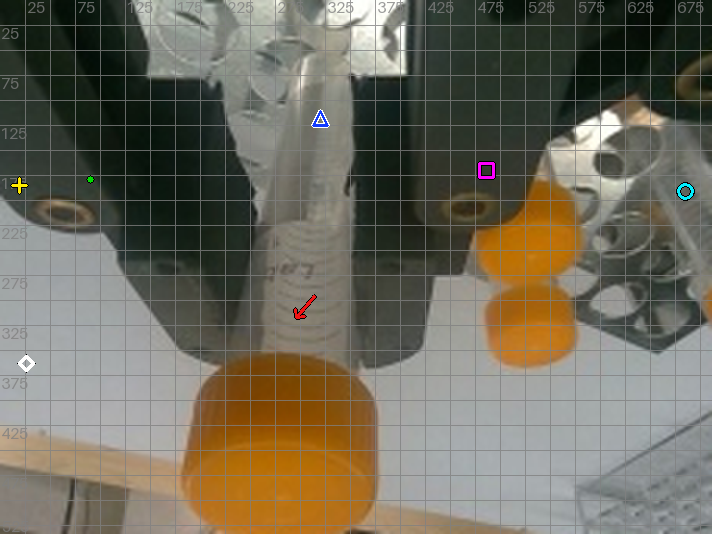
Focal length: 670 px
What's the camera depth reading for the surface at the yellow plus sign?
6.9 cm.
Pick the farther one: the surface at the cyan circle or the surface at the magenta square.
The surface at the cyan circle.
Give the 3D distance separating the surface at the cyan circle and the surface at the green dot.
16.3 cm.
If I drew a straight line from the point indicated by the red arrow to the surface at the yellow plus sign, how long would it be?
3.2 cm.
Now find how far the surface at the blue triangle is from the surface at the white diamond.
32.5 cm.
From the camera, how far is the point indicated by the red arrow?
7.6 cm.
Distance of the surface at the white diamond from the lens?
37.2 cm.
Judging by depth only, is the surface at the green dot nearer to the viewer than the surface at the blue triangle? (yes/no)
Yes.
